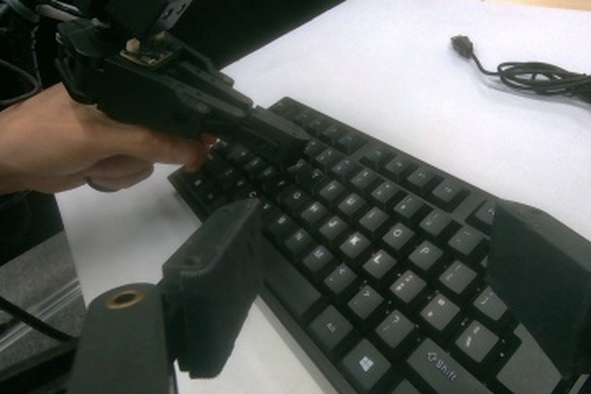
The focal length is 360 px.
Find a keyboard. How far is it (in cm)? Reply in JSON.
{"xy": [378, 294], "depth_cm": 17.1}
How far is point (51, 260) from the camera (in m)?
1.248
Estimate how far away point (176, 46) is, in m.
0.220
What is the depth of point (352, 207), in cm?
21.2
